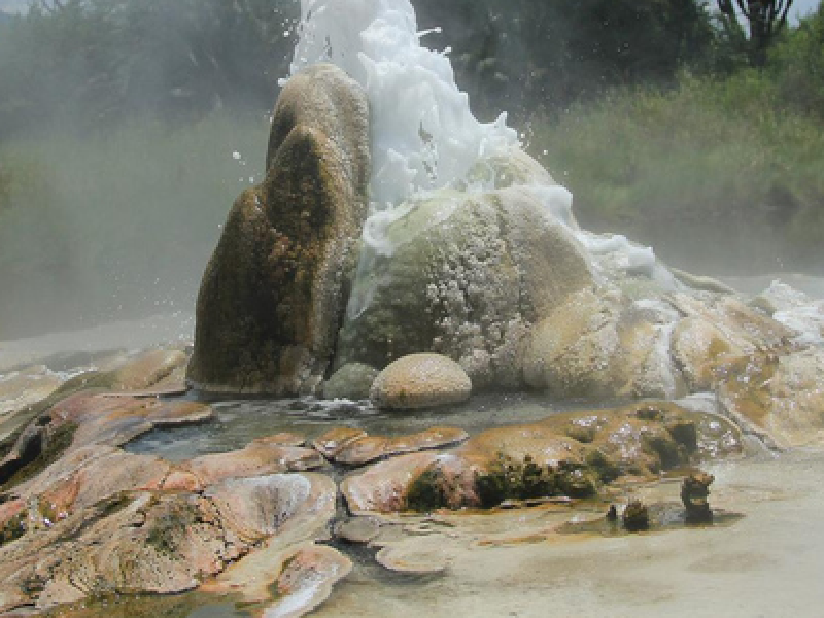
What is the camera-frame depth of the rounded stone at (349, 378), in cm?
578.9
